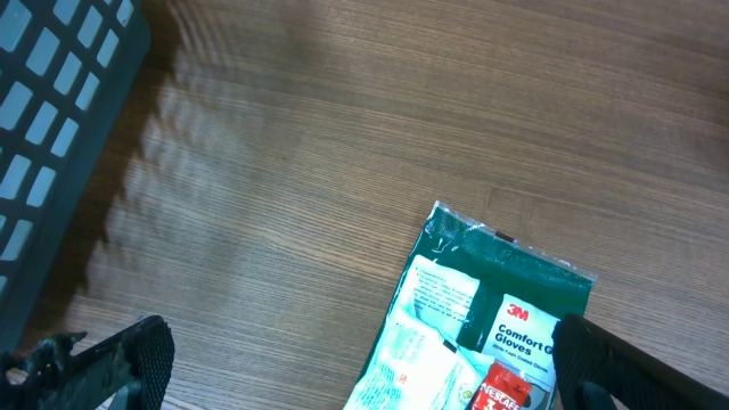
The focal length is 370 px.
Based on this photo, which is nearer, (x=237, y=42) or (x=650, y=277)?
(x=650, y=277)

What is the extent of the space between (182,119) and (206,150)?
0.038 meters

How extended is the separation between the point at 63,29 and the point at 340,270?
0.787ft

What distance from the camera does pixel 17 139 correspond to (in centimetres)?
21.4

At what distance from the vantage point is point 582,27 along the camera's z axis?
13.92 inches

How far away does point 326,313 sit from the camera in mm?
282

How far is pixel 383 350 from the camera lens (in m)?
0.263

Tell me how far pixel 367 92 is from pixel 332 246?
14.0 centimetres

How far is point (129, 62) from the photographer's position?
30.7cm

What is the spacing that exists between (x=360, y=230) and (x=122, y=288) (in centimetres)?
18.9

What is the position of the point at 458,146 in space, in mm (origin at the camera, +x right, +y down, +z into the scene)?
(80, -52, 319)

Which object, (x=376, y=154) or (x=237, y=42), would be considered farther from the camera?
(x=237, y=42)

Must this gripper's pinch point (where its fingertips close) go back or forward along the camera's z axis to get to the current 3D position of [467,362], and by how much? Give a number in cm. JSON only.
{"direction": "forward", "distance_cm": 15.7}

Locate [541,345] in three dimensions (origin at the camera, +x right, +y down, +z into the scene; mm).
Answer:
(127, 101, 265)

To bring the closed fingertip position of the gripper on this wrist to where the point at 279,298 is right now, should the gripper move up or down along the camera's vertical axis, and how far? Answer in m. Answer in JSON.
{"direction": "down", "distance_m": 0.037}

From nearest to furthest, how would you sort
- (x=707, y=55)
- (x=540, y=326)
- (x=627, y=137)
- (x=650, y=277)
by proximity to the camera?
(x=540, y=326), (x=650, y=277), (x=627, y=137), (x=707, y=55)

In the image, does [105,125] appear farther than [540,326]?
Yes

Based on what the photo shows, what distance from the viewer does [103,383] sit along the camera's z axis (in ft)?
0.234

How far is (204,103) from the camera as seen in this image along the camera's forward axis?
0.322 m

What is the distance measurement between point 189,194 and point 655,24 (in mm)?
462

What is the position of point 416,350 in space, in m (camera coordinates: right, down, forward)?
(0.036, 0.101, 0.260)

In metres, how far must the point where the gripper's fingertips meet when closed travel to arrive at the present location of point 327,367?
0.199

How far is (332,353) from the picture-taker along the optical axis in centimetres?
27.5

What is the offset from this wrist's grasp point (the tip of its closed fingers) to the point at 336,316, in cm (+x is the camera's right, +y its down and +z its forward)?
(-2.1, 5.0, 18.6)

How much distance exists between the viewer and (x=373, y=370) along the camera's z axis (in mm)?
260

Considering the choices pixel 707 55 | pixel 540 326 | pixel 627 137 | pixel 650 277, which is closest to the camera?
pixel 540 326

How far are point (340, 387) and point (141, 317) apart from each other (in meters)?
0.158
